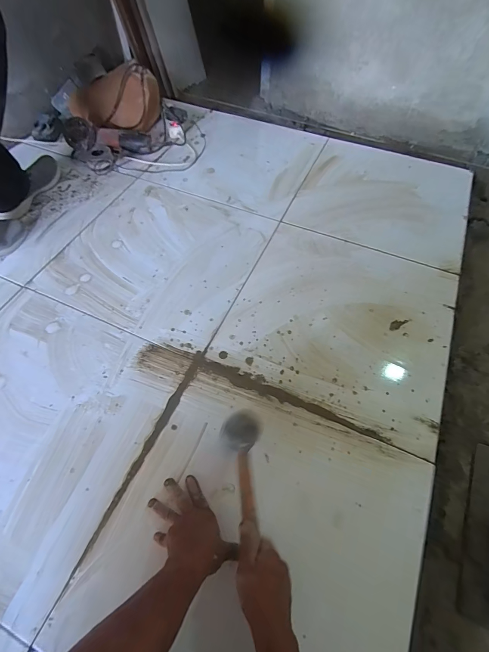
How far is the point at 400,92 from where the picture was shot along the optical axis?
1.156 m

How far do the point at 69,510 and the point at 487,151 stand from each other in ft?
5.428

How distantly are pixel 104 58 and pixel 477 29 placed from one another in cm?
119.6

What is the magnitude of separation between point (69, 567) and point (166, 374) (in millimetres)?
353

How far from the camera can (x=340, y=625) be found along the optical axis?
1.567 feet

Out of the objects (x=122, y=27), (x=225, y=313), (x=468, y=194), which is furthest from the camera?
(x=122, y=27)

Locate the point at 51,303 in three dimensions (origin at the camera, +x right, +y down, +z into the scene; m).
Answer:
(-0.482, -0.055, 0.798)

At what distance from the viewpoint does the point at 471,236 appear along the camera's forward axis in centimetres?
98.1

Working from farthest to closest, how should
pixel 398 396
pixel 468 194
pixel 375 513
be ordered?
pixel 468 194 → pixel 398 396 → pixel 375 513

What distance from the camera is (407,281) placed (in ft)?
2.714

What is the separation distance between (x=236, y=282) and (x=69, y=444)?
508 millimetres

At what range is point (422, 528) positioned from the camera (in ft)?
1.759

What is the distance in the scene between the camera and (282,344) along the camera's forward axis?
0.730 metres

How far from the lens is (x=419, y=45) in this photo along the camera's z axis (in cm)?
105.0

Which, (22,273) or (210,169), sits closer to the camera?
(22,273)

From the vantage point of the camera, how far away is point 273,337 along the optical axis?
73.9cm

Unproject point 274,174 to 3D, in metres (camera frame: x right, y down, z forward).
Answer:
(0.101, -0.513, 1.084)

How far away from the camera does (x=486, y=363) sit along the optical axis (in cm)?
76.1

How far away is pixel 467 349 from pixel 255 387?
1.766ft

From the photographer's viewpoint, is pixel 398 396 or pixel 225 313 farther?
pixel 225 313

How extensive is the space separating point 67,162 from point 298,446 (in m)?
1.160

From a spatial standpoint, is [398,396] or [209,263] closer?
[398,396]

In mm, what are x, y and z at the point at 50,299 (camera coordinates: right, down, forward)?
(-488, -65, 804)
